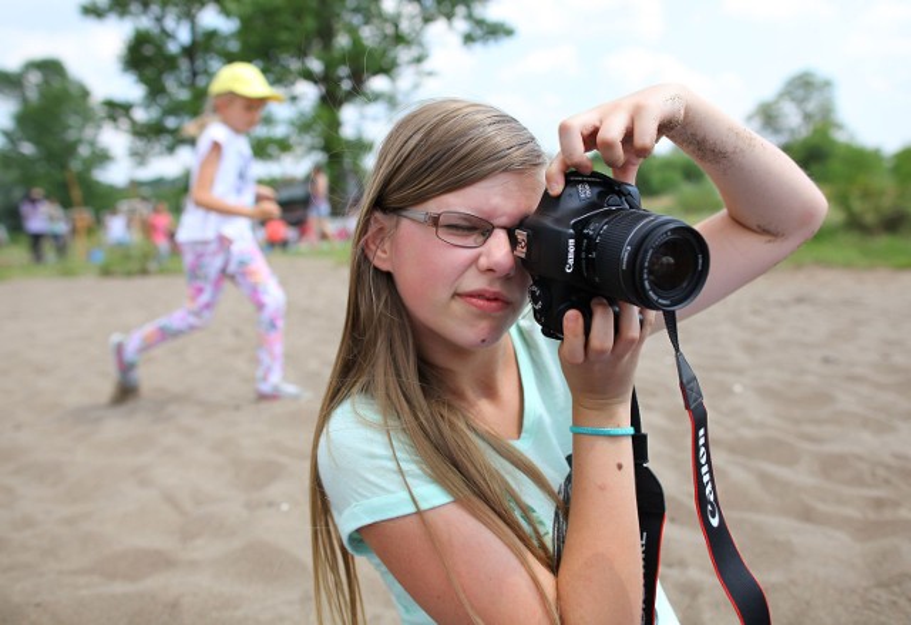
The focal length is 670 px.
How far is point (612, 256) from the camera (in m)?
0.926
